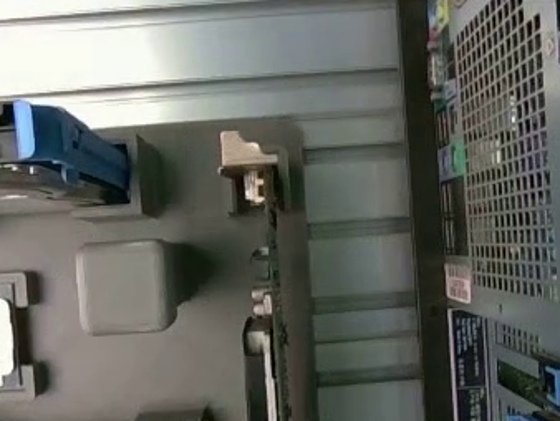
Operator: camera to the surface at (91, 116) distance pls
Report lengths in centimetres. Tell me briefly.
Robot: It's 34.9 cm away.
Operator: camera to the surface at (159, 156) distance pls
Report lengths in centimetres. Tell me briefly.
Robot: It's 34.3 cm away.
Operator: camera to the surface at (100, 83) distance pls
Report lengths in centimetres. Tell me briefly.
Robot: It's 34.9 cm away.
